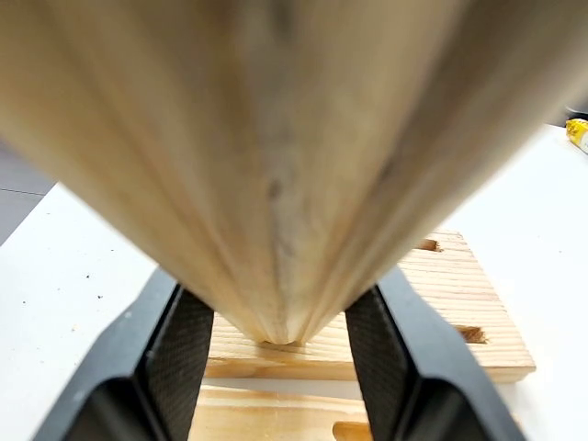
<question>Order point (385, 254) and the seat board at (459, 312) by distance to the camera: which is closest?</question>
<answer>point (385, 254)</answer>
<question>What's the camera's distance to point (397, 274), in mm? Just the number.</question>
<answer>73</answer>
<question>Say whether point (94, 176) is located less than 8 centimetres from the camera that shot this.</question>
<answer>yes</answer>
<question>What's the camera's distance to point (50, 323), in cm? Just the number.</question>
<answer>18.0</answer>
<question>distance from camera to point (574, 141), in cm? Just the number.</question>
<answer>44.9</answer>
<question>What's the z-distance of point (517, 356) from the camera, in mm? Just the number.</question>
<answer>149</answer>
